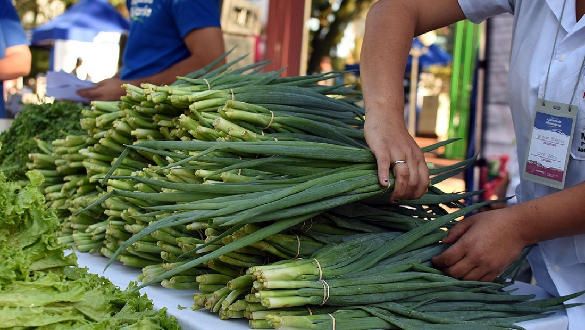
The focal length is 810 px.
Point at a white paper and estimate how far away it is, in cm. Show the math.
Position in the image: (66, 86)
Edges: (47, 81), (92, 87)
Size in pixels = sqrt((92 - 47)**2 + (87 - 81)**2) = 45 px
Actual size ~ 20.0 cm
Distance from the camera = focal length * actual size / size in pixels = 810 * 20.0 / 45 = 360.0 cm
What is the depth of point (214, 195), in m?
2.31
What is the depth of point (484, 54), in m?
5.22
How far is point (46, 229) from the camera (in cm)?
224.7
